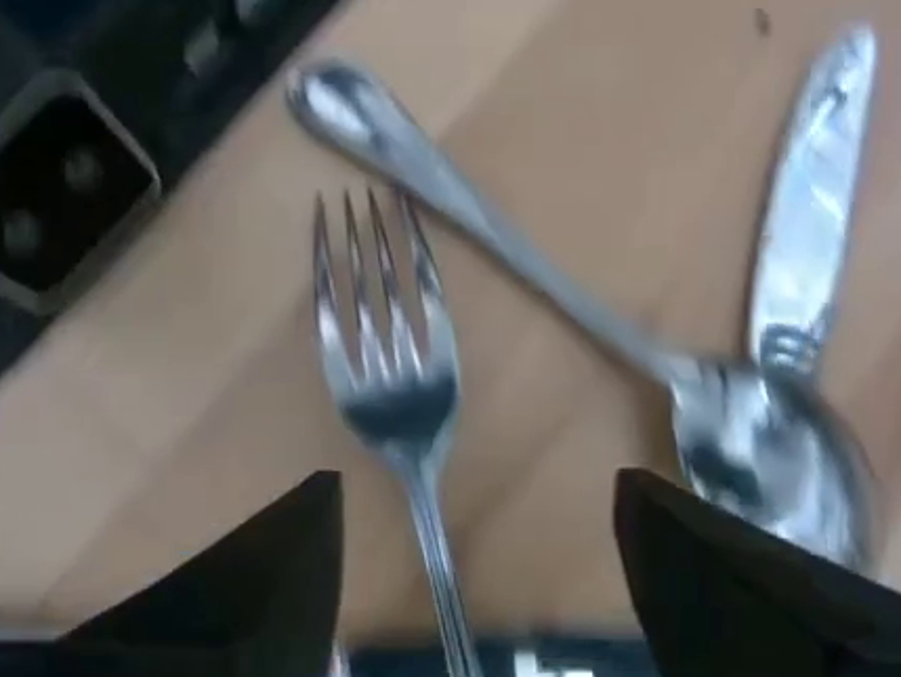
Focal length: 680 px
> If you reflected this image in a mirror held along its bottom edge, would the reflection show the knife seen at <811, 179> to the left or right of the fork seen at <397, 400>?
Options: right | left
right
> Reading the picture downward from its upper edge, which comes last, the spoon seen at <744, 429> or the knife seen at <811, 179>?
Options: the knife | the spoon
the spoon
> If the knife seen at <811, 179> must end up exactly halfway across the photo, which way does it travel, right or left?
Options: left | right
left
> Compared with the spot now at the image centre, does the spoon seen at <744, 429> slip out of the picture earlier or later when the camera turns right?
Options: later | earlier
later
